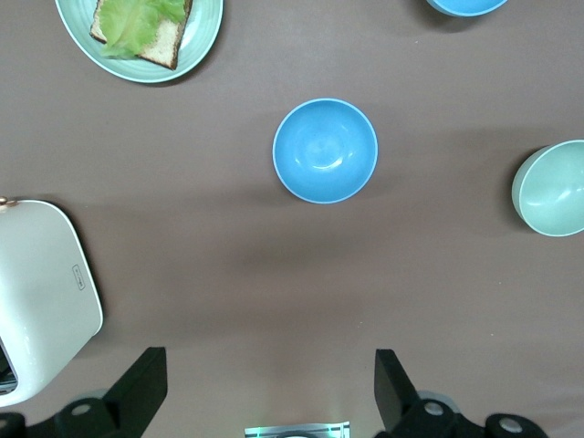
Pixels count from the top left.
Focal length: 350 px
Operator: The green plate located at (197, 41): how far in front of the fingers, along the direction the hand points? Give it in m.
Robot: 0.306 m
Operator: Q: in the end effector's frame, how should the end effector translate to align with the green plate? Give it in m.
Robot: left by 0.114 m / up by 0.267 m
